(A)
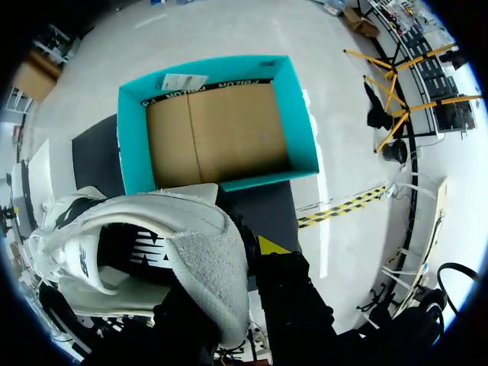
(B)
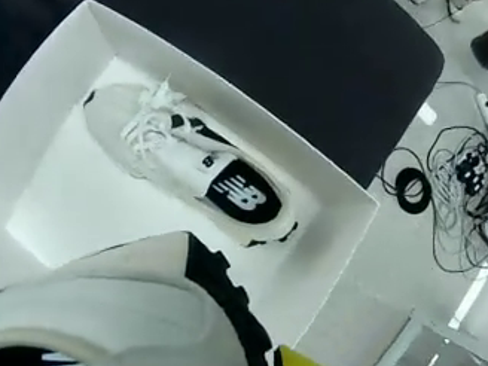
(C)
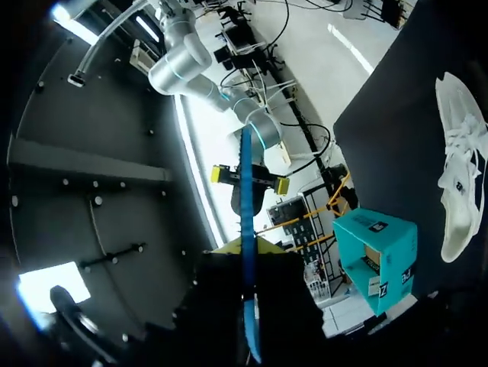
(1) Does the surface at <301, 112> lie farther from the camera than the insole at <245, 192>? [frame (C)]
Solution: Yep
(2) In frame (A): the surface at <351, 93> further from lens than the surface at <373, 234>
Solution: Nope
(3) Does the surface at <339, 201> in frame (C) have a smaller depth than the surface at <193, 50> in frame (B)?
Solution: Nope
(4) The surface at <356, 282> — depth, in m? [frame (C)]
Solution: 0.46 m
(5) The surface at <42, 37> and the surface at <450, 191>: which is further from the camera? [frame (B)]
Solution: The surface at <450, 191>
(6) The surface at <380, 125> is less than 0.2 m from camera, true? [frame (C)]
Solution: Nope
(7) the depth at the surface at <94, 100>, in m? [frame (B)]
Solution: 0.34 m
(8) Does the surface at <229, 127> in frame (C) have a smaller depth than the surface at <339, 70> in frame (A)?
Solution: Nope
